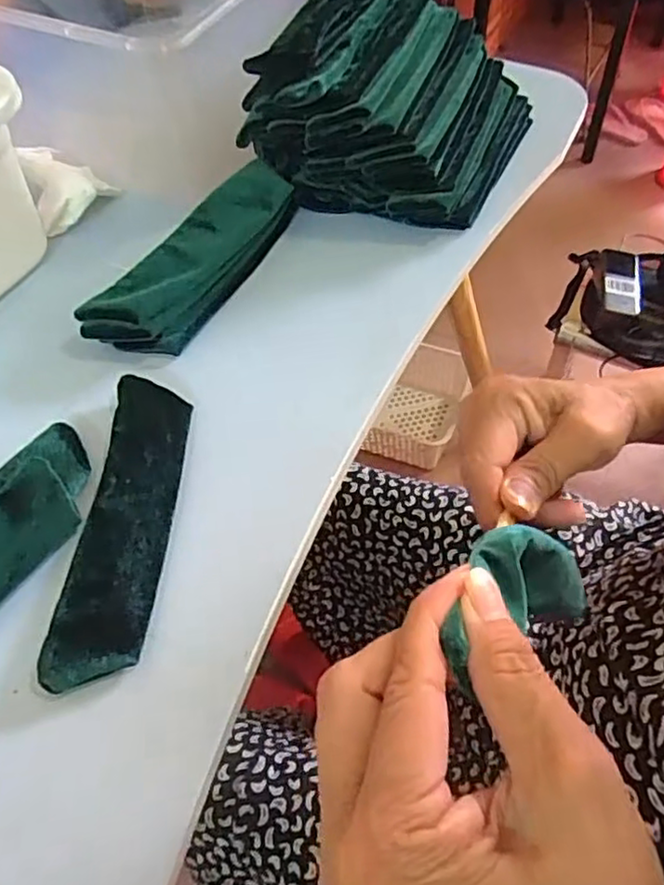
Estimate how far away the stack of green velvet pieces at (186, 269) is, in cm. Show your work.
Edge pixels: (102, 343), (288, 182)
Physical span ≈ 17.1 cm
Apparent span = √((288 - 102)² + (343 - 182)²) = 246 px
Focal length ≈ 650 px
Depth = focal length × physical span / apparent span = 650 × 17.1 / 246 = 45.2 cm
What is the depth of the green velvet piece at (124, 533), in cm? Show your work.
Edge pixels: (155, 382), (64, 694)
Physical span ≈ 16.8 cm
Apparent span = √((155 - 64)² + (694 - 382)²) = 325 px
Depth = focal length × physical span / apparent span = 650 × 16.8 / 325 = 33.6 cm
